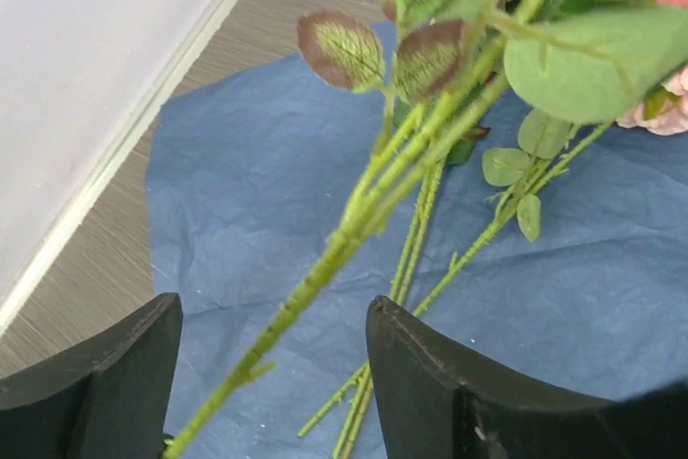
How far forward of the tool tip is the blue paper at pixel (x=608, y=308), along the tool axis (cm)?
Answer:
9.5 centimeters
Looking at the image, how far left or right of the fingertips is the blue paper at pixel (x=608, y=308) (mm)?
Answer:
right 230 millimeters
